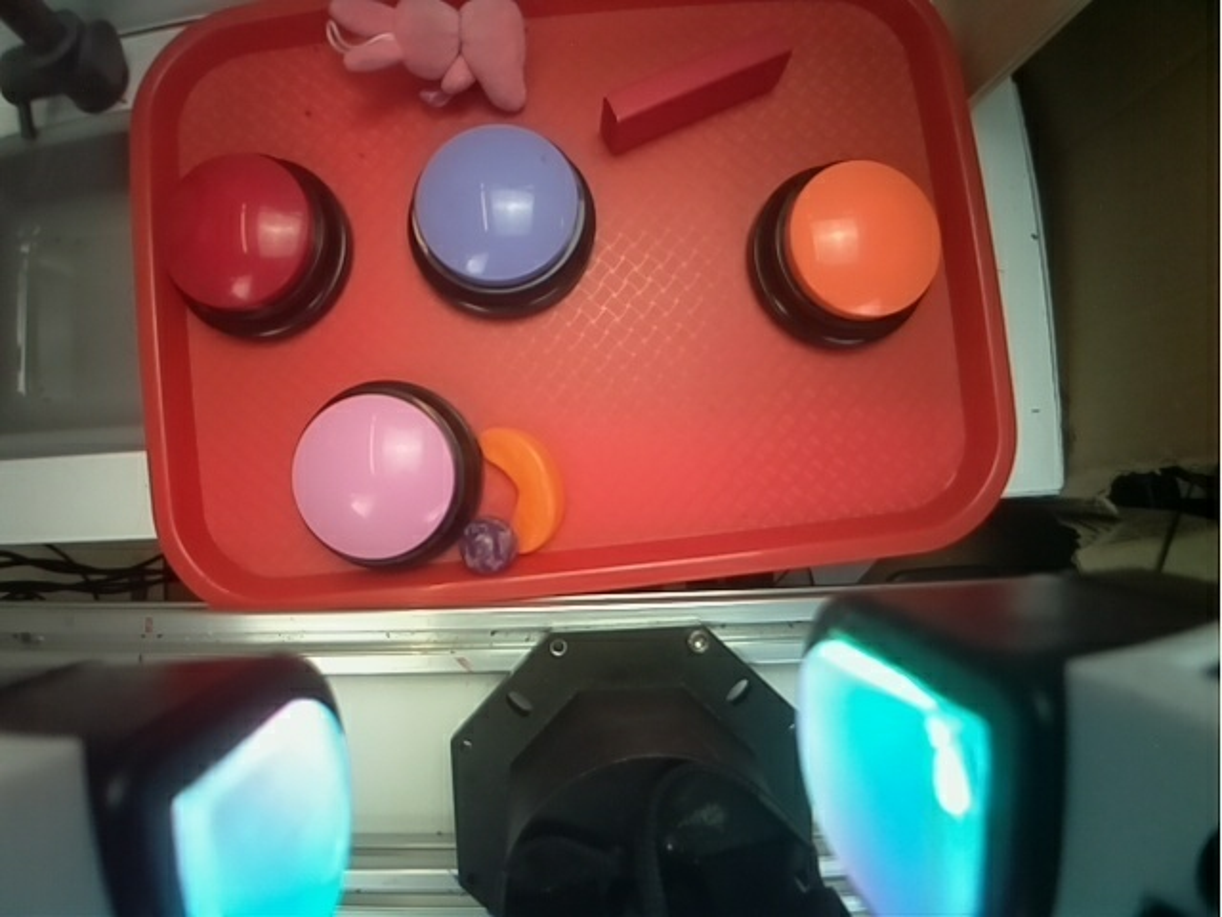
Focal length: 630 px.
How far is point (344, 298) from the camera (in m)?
0.305
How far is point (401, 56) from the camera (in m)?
0.285
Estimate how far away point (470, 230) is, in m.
0.277
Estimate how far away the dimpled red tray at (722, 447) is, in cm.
30.7
